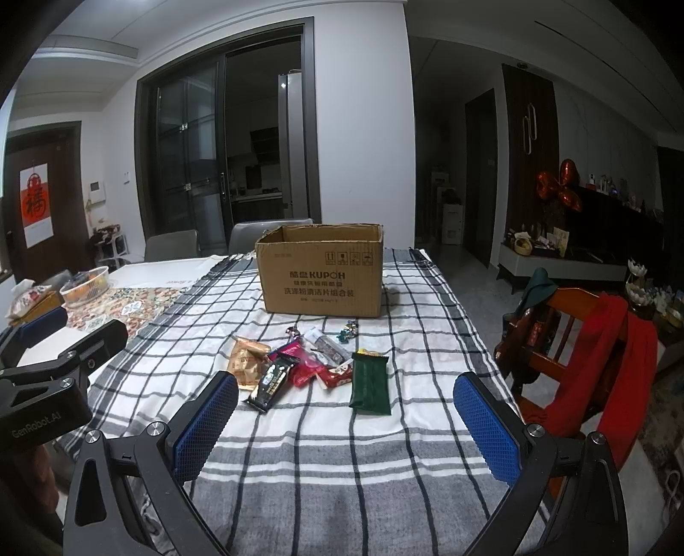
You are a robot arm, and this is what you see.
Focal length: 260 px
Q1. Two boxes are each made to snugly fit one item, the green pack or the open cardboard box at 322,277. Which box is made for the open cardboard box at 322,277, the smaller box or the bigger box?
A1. The bigger box

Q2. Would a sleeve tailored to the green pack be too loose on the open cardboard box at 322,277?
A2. No

